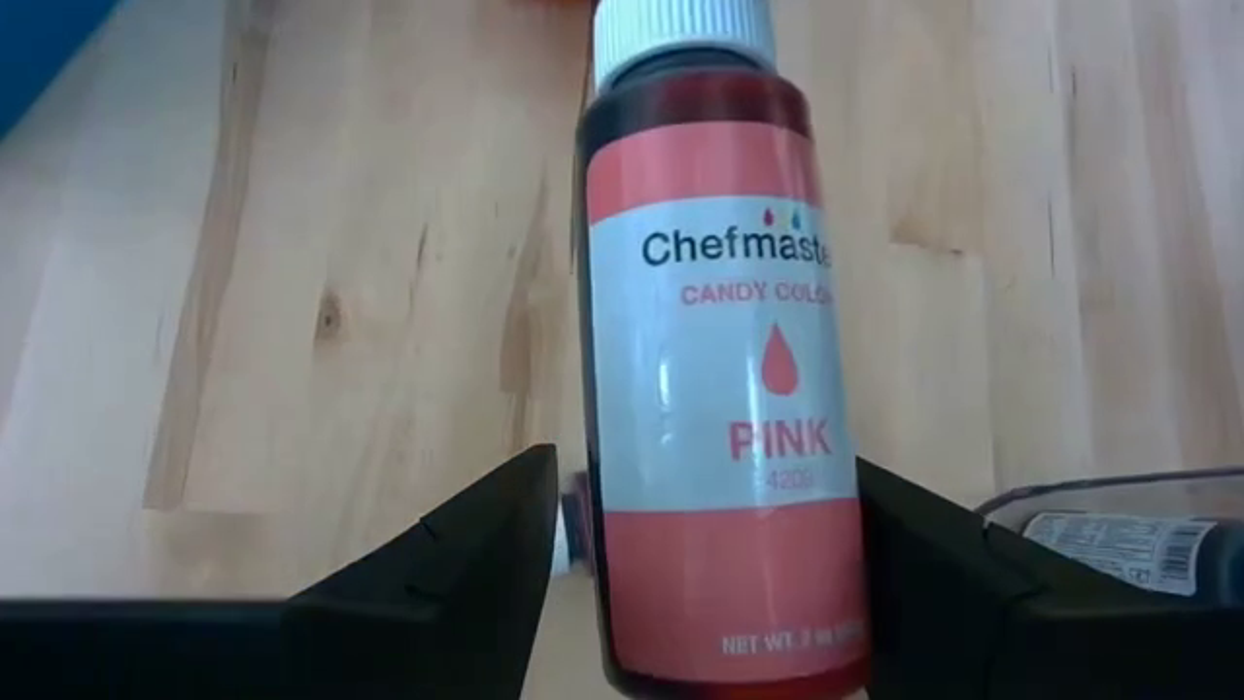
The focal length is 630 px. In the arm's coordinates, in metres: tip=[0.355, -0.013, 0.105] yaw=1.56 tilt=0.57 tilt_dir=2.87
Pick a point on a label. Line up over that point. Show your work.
Label: at (737, 370)
Going straight down, the gripper lands at: (685, 465)
Offset right in the picture ≈ -0.004 m
Offset up in the picture ≈ 0.009 m
Picture right, in the arm's axes = (cos(yaw), sin(yaw)) = (cos(1.56), sin(1.56)) = (0.011, 1.000)
Picture up, in the arm's axes = (-sin(yaw), cos(yaw)) = (-1.000, 0.011)
Move = offset right · picture right + offset up · picture up = -0.004 · (0.011, 1.000) + 0.009 · (-1.000, 0.011) = (-0.009, -0.004) m
New position = tip + move = (0.355, -0.013) + (-0.009, -0.004) = (0.346, -0.017) m
Length of the move = √((-0.009)² + (-0.004)²) = 0.010 m
Lined up before the move (within 0.02 m)? 0.010 < 0.02, so yes
